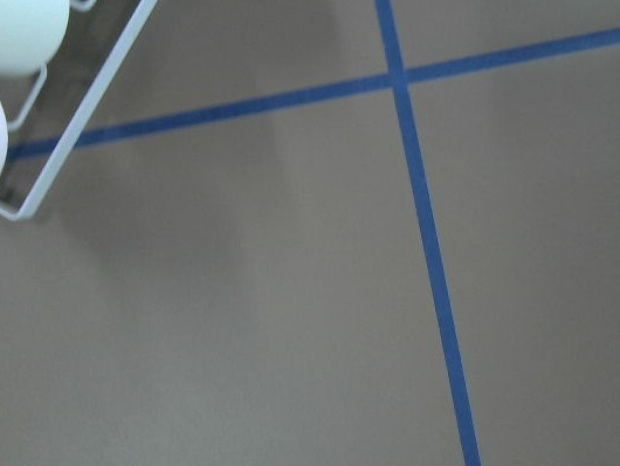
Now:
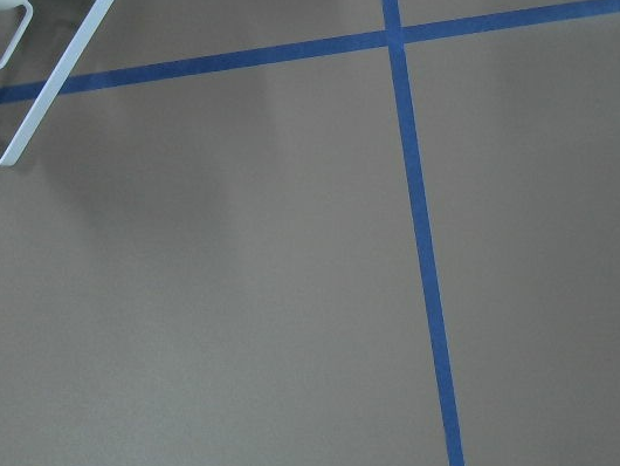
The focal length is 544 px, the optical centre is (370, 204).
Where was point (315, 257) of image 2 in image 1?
[328, 298]
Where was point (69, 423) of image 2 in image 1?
out of view
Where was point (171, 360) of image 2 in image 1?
[188, 407]
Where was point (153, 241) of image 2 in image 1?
[168, 289]
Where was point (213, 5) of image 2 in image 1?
[220, 56]
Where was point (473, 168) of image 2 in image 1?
[481, 203]
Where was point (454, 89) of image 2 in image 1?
[459, 126]
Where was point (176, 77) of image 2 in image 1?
[186, 127]
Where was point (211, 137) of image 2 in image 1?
[222, 184]
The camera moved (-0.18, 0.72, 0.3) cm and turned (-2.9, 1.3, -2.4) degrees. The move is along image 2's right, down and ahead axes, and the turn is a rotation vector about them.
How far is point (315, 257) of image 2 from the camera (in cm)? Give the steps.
In image 1: (328, 298)
Lens distortion: small
With the camera's turn undone = (328, 298) rotated by (2.9, -1.3, 2.4) degrees = (313, 268)
Parallax in y = 268 − 257 = 11 px
Pixels from centre = 268 − 204 = 64 px
Depth = (focal length × move down − pixels from centre × move ahead) / parallax = (544 × 0.72 − 64 × 0.3) / 11 = (391.68 − 19.2) / 11 = 372.48 / 11 = 33.9 cm
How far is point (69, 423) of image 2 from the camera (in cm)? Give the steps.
In image 1: out of view, so can't triangulate
Depth by eye ≈ 34.7 cm
